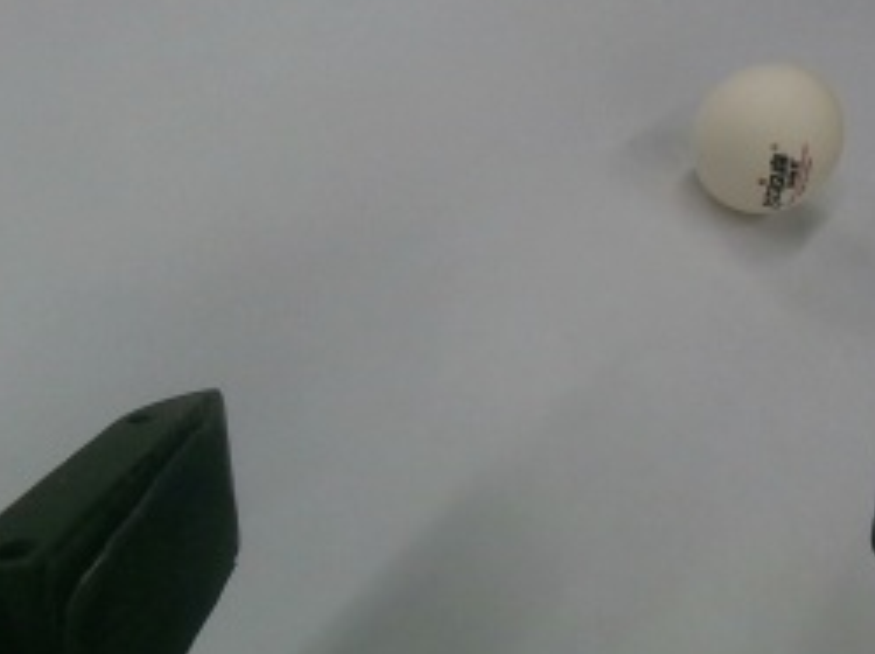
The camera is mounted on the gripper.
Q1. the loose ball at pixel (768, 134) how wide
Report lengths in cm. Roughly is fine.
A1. 4 cm

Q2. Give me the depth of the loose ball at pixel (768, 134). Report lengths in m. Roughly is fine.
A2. 0.19 m

